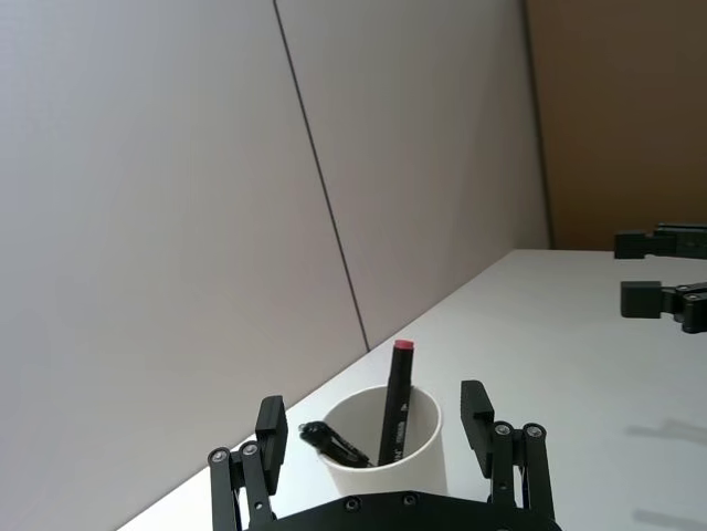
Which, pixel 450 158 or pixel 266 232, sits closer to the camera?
pixel 266 232

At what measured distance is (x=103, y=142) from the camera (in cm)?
38.8

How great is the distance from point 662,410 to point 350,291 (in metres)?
0.363

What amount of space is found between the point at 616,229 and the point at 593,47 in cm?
32.9

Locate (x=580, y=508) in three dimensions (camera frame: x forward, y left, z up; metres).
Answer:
(0.318, -0.166, -0.183)

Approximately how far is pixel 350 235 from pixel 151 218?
25.6 centimetres

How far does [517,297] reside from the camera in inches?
27.01

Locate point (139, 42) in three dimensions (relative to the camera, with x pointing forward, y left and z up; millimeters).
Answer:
(403, 202, 203)

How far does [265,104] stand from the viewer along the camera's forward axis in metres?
0.494

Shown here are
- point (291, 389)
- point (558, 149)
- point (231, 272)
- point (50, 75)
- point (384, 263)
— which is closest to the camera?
point (50, 75)

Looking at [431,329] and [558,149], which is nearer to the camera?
[431,329]

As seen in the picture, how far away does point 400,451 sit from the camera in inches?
12.00

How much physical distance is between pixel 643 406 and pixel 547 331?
6.87 inches

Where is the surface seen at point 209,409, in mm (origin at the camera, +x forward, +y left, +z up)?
(467, 157, -161)

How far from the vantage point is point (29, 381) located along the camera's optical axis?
1.179 feet

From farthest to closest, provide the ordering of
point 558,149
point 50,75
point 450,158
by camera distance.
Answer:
point 558,149 > point 450,158 > point 50,75

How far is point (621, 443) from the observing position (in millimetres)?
366

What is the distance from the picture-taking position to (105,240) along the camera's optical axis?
1.290ft

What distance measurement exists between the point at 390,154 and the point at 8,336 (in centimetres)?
48.7

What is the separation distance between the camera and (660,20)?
2.148 ft

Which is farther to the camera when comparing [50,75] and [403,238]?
[403,238]

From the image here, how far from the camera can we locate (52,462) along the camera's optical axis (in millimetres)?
373

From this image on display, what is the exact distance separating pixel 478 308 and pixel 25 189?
0.579 metres
